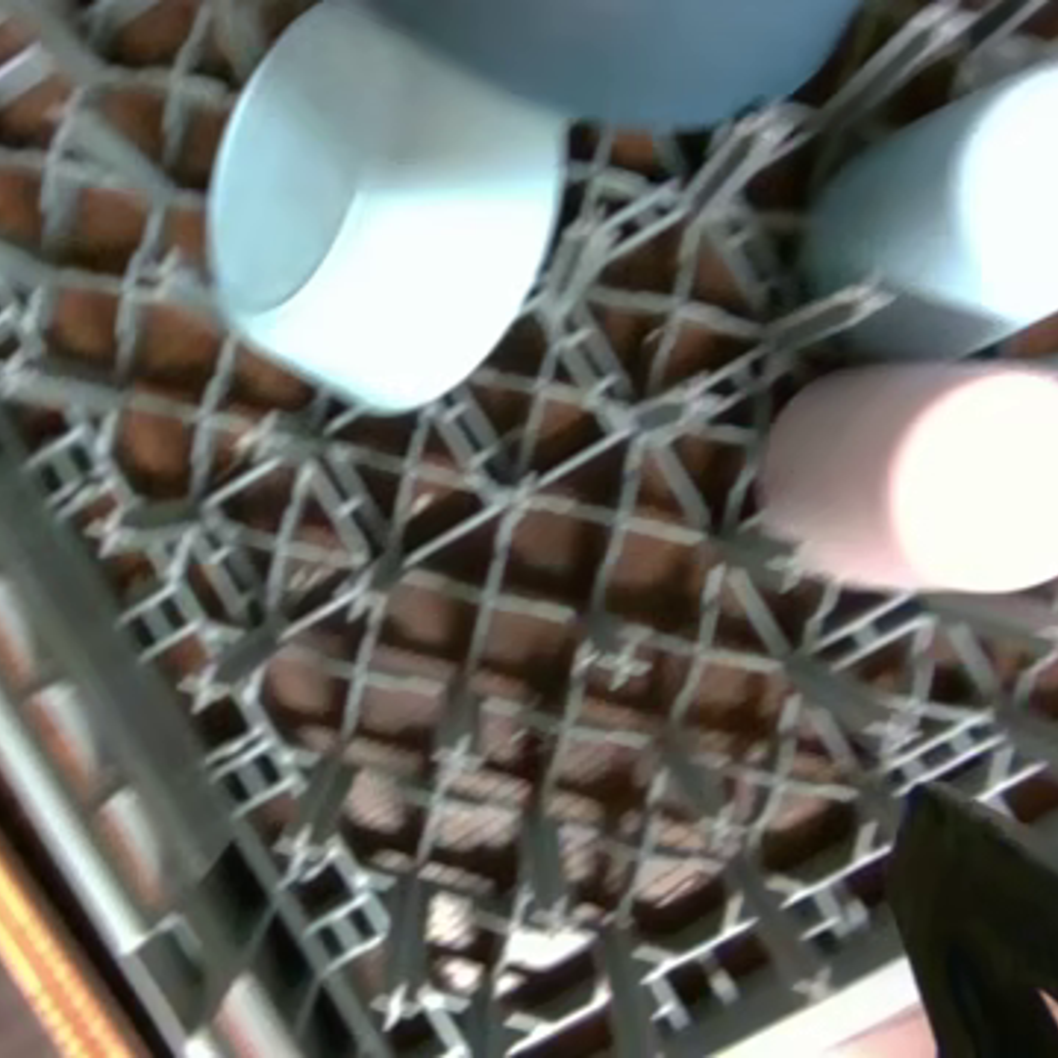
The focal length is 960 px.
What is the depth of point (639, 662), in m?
0.344
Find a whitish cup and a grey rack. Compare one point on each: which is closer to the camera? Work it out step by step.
Whitish cup: pixel (389, 163), depth ≈ 23.5 cm
Grey rack: pixel (427, 706), depth ≈ 35.5 cm
Comparison: 23.5 < 35.5
Closer: whitish cup
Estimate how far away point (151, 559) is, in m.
0.360
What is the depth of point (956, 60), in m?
0.322
